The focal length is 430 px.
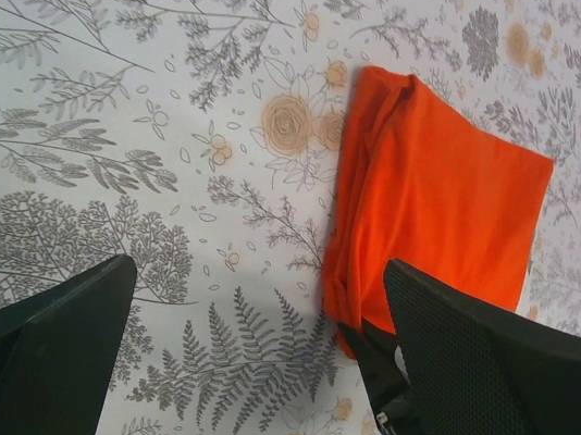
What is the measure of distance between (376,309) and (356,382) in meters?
0.08

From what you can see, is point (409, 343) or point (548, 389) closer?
point (548, 389)

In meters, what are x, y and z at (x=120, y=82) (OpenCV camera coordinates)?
(-0.088, -0.070, 0.215)

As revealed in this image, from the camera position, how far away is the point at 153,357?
240 mm

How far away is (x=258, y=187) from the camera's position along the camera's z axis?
0.27 meters

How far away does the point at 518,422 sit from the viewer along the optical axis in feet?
0.24

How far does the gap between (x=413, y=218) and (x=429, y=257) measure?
0.04 meters

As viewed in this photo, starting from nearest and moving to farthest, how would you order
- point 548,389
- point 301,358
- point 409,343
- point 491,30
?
1. point 548,389
2. point 409,343
3. point 301,358
4. point 491,30

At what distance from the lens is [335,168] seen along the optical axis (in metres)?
0.31

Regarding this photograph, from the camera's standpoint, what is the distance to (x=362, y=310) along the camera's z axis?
0.30 metres

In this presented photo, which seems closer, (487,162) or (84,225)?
(84,225)

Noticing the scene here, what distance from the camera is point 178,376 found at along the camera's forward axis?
0.820 feet

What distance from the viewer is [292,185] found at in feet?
0.94

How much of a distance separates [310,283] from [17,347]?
23.6 cm

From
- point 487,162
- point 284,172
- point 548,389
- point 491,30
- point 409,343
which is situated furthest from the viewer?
point 491,30

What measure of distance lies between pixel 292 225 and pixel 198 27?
13.5 centimetres

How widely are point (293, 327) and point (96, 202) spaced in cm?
15.6

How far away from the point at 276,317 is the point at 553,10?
1.426 ft

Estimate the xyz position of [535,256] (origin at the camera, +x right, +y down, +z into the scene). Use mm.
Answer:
(271, 43, 488)

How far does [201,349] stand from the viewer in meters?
0.26

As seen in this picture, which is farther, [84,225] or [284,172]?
[284,172]

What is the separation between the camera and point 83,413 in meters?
0.11

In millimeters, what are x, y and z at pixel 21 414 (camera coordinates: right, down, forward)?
(-52, 38, 78)
